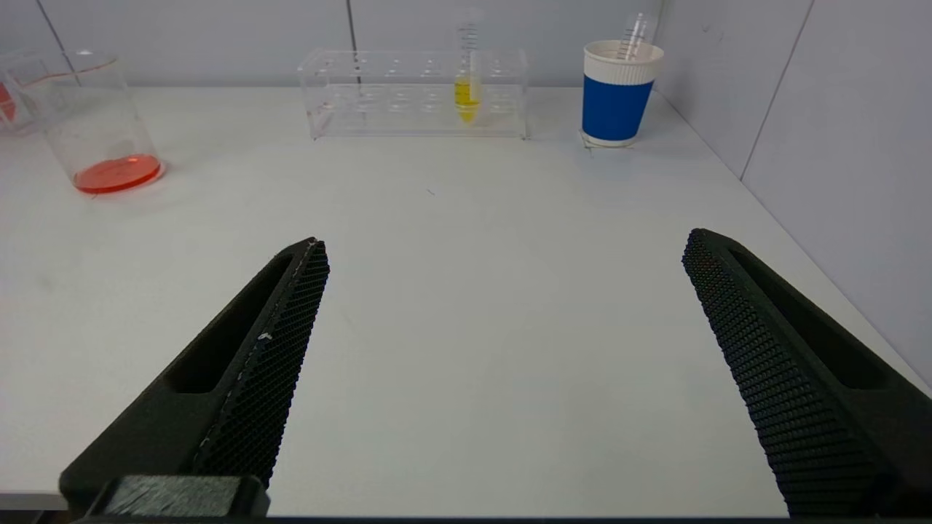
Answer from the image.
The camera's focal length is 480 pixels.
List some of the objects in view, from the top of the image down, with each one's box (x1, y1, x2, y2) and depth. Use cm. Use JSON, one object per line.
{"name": "clear plastic tube", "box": [454, 7, 482, 123], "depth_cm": 49.3}
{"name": "clear plastic tube", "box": [617, 12, 657, 61], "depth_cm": 63.6}
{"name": "blue paper cup", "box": [582, 40, 663, 147], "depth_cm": 45.8}
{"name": "clear plastic cup", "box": [7, 50, 165, 194], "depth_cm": 38.0}

